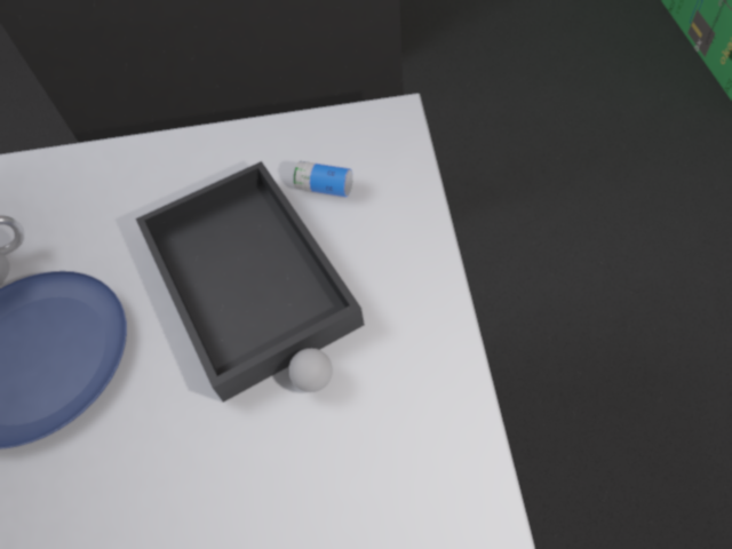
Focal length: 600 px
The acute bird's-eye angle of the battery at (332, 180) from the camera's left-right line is 16 deg.
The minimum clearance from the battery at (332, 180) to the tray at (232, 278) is 19 mm.
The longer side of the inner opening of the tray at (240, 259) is 217 mm.
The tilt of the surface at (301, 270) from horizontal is 0 deg.
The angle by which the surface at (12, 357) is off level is 0 deg.
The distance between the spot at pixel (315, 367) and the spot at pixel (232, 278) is 158 mm.
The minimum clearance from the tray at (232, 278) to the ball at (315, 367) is 5 mm.
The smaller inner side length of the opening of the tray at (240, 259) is 137 mm.
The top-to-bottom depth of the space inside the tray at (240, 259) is 26 mm.
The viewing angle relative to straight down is 34 deg.
